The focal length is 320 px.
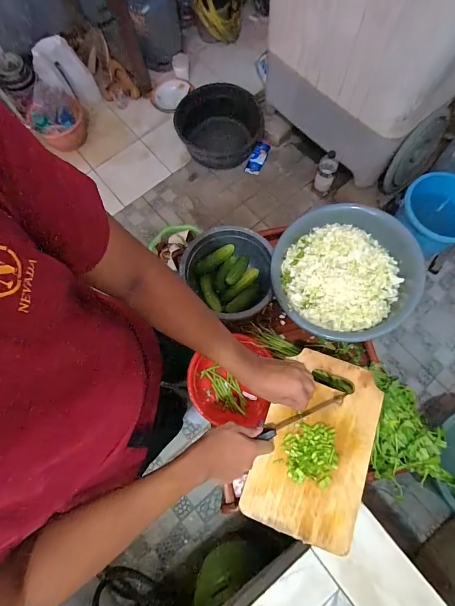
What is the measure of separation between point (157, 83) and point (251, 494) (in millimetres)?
2095

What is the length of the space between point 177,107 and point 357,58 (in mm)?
930

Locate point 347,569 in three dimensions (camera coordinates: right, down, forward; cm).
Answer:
(22.4, 49.8, 60.5)

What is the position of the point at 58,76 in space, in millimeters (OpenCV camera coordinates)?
(-870, -1170, 1674)

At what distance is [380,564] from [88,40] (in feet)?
7.996

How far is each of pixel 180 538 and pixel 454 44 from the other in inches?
71.03

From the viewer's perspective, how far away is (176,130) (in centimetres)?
166.7

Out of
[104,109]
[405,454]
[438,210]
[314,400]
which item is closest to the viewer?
[314,400]

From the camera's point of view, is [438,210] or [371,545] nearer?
[371,545]

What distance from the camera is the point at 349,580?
59.6 centimetres

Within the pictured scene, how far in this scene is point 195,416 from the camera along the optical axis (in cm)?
66.1

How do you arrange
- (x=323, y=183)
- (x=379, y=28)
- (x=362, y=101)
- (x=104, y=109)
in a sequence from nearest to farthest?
(x=379, y=28)
(x=362, y=101)
(x=323, y=183)
(x=104, y=109)

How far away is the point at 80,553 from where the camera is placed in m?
0.336

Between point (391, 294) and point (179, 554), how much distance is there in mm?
1156

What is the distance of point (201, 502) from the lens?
1.221m

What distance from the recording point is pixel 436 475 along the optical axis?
670 mm

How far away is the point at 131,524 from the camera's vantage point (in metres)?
0.377

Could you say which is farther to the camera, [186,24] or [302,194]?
[186,24]

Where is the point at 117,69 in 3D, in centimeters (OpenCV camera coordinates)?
(-59.3, -126.6, 175.6)

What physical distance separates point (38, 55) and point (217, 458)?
208.3cm

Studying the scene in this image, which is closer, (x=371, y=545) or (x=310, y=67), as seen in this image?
(x=371, y=545)

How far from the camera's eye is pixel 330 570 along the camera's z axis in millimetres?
602

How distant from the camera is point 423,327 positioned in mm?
1419
